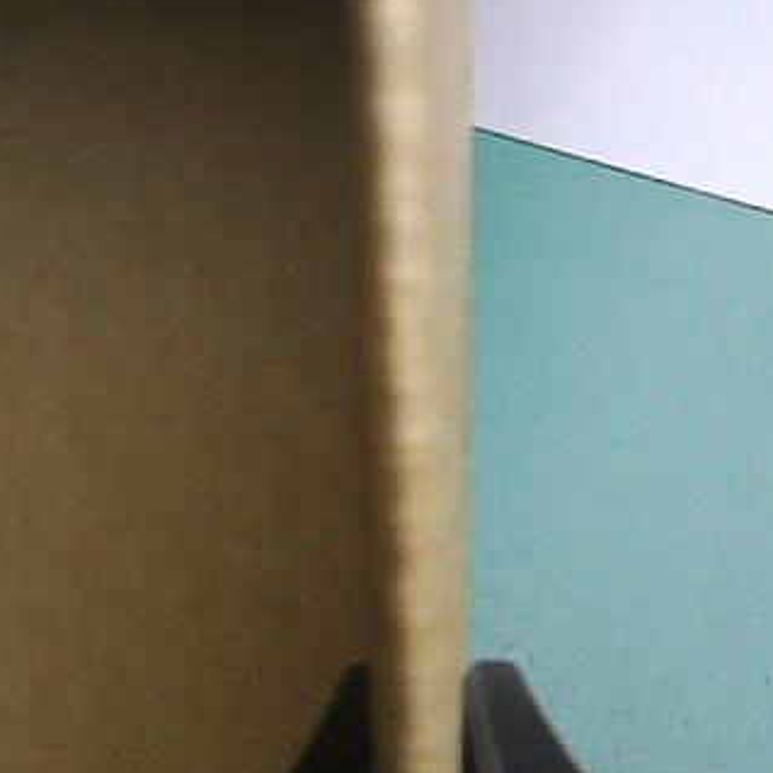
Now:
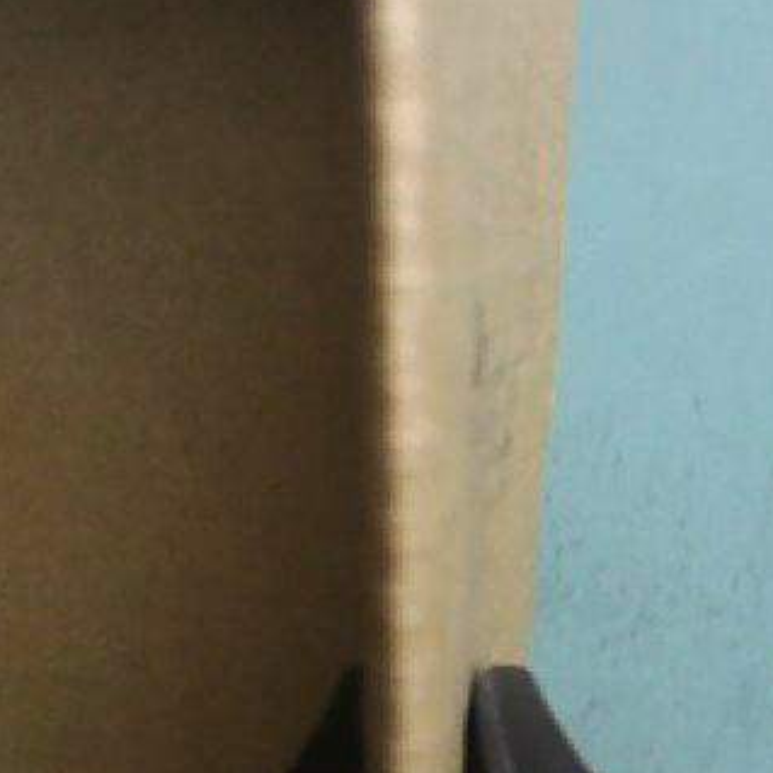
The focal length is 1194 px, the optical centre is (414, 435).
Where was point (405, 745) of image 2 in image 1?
moved
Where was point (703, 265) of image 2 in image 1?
[707, 544]
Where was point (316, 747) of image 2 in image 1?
on the gripper
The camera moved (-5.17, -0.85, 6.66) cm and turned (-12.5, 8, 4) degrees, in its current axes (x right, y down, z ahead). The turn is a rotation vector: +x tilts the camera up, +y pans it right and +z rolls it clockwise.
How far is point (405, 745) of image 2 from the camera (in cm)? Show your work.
Match in image 1: it moved, so can't triangulate
Depth ~ 8.0 cm
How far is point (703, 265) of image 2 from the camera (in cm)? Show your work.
Match in image 1: (707, 544)
Lens distortion: small
Without the rotation = (707, 544) rotated by (12.5, -8, -4) degrees = (533, 268)
Disparity in x = 533 - 703 = -170 px
Pixels from centre = 533 - 414 = 119 px
Depth = (focal length * move right - pixels from centre * move ahead) / disparity = (1194 * (-5.17) - 119 * 6.66) / (-170) = (-6172.98 - 792.54) / (-170) = -6965.52 / (-170) = 41.0 cm
